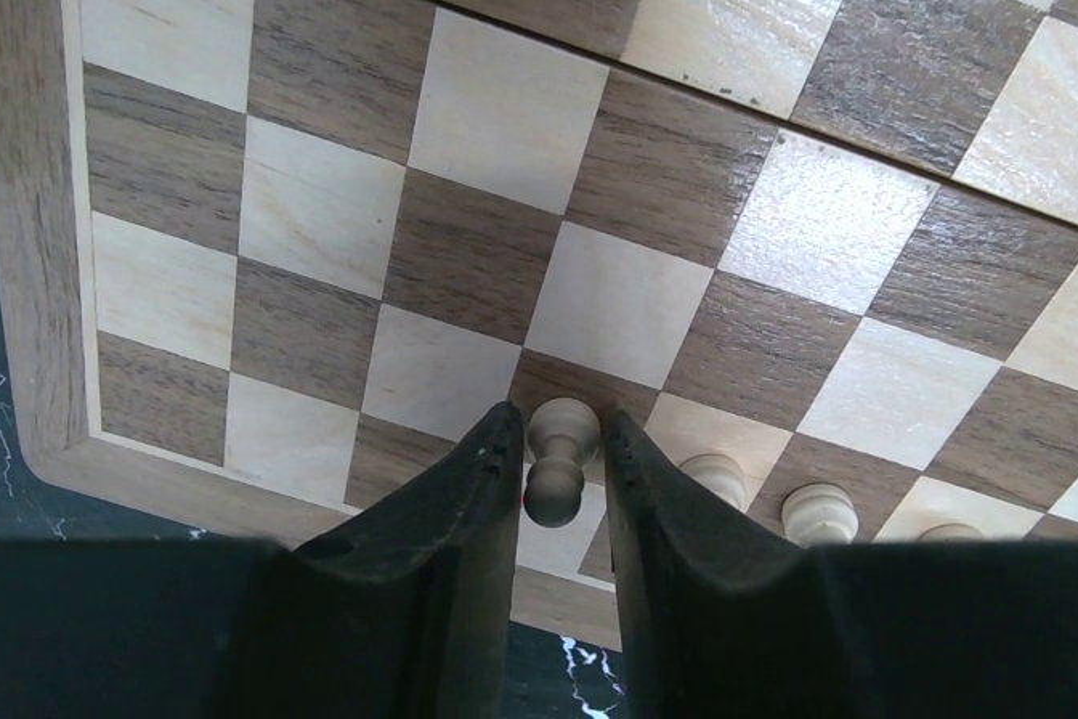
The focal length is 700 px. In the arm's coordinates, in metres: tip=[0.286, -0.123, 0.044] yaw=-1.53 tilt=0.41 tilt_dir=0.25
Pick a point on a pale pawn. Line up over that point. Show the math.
Pale pawn: pixel (557, 459)
Where the gripper would land: (560, 422)
Gap right in the picture ~ 0.001 m
Gap up in the picture ~ 0.002 m
Picture right, in the arm's axes = (cos(yaw), sin(yaw)) = (cos(-1.53), sin(-1.53)) = (0.041, -0.999)
Picture up, in the arm's axes = (-sin(yaw), cos(yaw)) = (0.999, 0.041)
Move = gap right * picture right + gap up * picture up = 0.001 * (0.041, -0.999) + 0.002 * (0.999, 0.041) = (0.002, -0.001) m
New position = tip + move = (0.286, -0.123) + (0.002, -0.001) = (0.288, -0.124) m
Length of the move = sqrt(0.002**2 + (-0.001)**2) = 0.002 m
Lined up before the move (within 0.02 m)? 0.002 < 0.02, so yes
